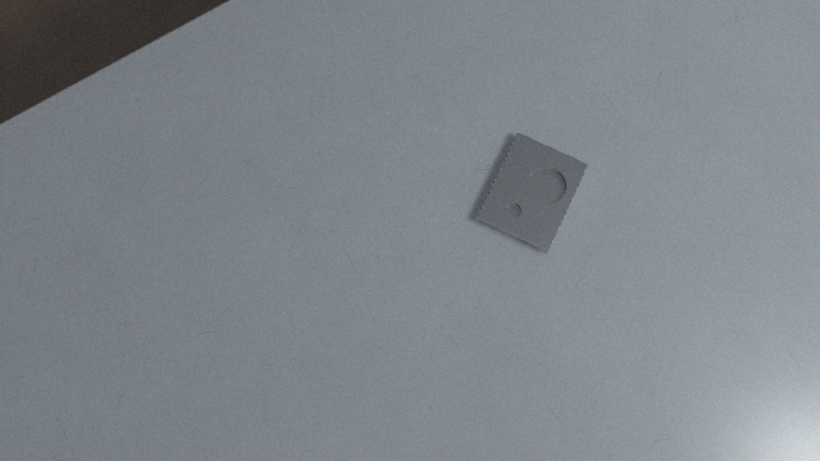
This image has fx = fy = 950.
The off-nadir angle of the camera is 14°.
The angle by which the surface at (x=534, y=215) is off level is 0°.
